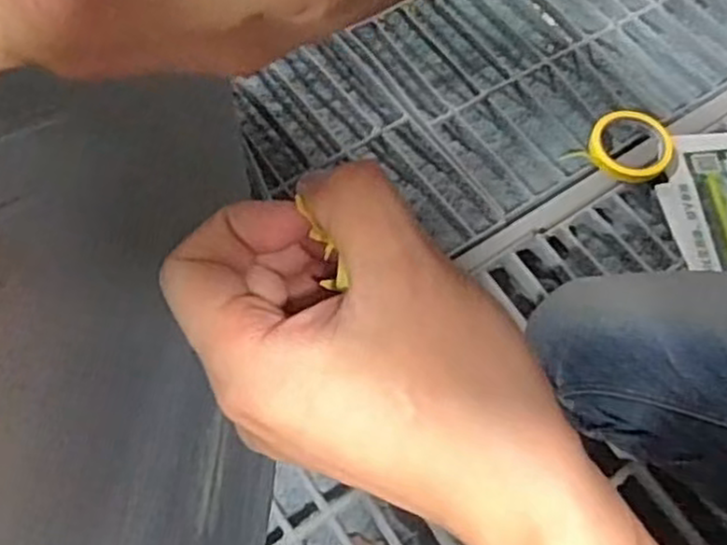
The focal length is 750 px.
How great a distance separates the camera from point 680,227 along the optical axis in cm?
85.7

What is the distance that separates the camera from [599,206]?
882mm

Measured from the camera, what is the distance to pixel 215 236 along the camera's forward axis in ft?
0.687

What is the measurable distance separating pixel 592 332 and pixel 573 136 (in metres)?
0.357

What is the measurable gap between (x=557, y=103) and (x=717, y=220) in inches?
9.82

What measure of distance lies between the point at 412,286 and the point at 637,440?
53.5 cm

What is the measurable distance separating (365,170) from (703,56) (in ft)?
3.159

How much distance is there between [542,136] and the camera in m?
0.930

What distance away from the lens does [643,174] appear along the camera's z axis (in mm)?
881

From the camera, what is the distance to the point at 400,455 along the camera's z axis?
0.183m

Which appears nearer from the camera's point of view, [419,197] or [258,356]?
[258,356]

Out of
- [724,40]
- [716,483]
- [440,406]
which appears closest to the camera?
[440,406]

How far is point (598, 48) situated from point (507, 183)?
27.2 cm

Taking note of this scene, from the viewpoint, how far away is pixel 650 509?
74.1 cm

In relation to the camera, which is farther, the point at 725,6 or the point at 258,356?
the point at 725,6

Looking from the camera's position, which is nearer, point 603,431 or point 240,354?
point 240,354

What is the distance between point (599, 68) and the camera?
0.993 metres

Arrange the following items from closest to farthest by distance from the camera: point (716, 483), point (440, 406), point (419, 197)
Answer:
1. point (440, 406)
2. point (716, 483)
3. point (419, 197)

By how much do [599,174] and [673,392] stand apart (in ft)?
1.188

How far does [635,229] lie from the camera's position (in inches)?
34.33

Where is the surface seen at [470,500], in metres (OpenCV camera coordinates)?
(0.026, 0.056, 0.181)

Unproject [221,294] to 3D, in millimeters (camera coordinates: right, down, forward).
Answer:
(-38, 6, 199)

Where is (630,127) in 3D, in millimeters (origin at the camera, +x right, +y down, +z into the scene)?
(330, -180, 917)
